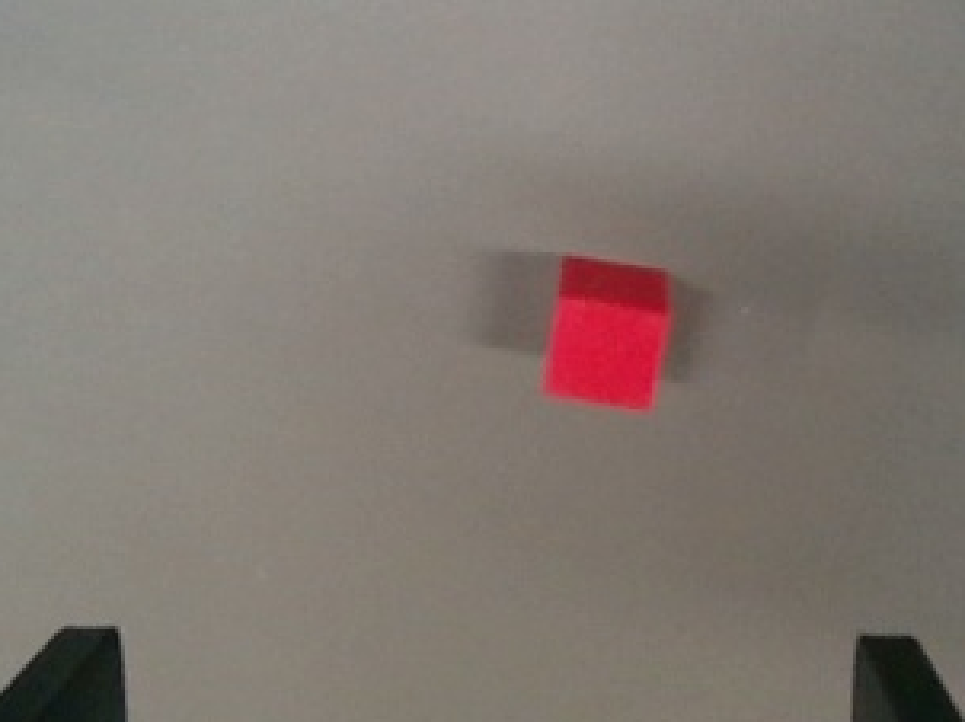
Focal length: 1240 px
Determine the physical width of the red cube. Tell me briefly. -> It measures about 0.035 m.
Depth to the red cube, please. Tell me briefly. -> Roughly 0.374 m from the viewpoint.
